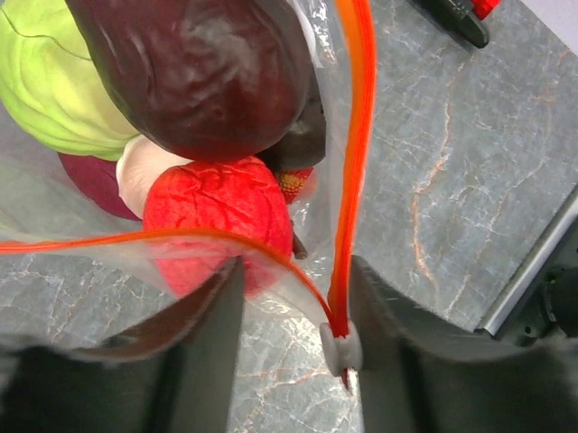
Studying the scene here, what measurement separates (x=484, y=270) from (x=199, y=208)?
11.24 inches

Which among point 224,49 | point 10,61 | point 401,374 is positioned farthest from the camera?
point 10,61

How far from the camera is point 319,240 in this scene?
312 mm

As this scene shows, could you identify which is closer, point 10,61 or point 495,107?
point 10,61

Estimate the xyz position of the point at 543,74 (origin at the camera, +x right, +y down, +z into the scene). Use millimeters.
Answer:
(281, -157, 420)

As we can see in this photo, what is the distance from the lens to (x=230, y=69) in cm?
12.1

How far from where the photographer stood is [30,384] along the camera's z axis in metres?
0.037

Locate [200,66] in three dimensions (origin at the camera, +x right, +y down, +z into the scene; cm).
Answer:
(-2.7, -4.6, 11.9)

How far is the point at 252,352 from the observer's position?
284 mm

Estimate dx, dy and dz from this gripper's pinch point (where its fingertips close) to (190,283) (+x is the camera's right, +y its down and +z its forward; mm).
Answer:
(-40, 7, 0)

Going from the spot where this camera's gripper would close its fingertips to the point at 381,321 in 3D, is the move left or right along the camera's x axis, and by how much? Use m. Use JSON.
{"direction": "right", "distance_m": 0.018}

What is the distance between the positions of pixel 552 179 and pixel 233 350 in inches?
15.43

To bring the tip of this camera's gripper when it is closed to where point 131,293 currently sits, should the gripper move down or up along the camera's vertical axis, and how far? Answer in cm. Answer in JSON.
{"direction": "down", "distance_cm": 3.6}

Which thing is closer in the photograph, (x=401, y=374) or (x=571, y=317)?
(x=401, y=374)

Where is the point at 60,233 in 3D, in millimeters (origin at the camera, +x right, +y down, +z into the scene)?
(-161, 12, 279)

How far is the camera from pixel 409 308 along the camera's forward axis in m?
0.094

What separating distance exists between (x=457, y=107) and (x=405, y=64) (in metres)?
0.068

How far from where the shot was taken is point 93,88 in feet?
0.495

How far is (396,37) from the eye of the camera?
1.279ft

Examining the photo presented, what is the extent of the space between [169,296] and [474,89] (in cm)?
35.1

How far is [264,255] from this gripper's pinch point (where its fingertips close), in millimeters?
13

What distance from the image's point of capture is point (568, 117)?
0.411 meters

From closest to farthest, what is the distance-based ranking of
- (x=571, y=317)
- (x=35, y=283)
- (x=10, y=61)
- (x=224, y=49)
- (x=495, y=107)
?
(x=224, y=49)
(x=10, y=61)
(x=35, y=283)
(x=571, y=317)
(x=495, y=107)

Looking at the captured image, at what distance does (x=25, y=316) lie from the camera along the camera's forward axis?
26.1cm

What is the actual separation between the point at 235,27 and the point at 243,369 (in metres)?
0.233

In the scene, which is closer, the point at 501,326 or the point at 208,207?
the point at 208,207

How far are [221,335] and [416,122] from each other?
321 millimetres
